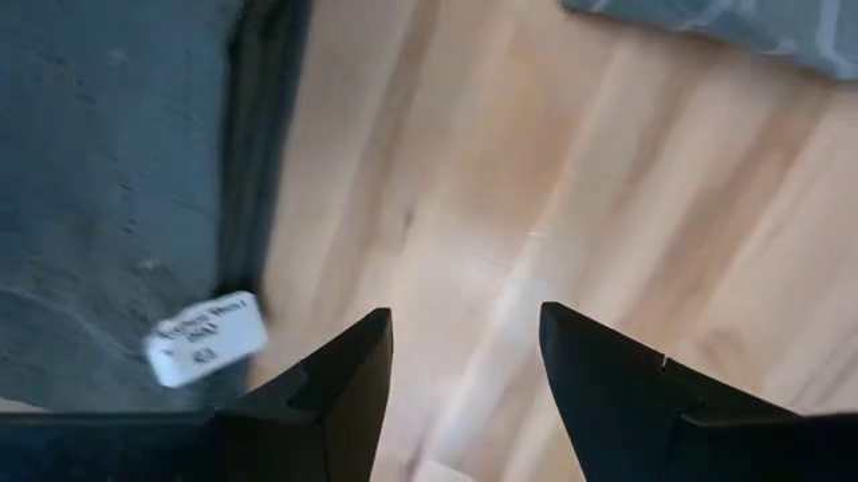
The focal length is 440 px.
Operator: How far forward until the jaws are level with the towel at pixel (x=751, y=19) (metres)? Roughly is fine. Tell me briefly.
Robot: Roughly 0.11 meters.
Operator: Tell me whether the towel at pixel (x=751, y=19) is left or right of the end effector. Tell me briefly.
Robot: Hmm, right.
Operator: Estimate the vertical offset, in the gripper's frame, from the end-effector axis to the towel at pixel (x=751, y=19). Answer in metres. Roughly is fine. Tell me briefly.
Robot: Move the gripper 0.08 meters up.
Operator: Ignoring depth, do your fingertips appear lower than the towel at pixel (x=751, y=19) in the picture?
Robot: Yes.
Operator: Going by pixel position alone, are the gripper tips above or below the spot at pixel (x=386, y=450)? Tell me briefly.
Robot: In the frame, the gripper tips are above the spot at pixel (x=386, y=450).
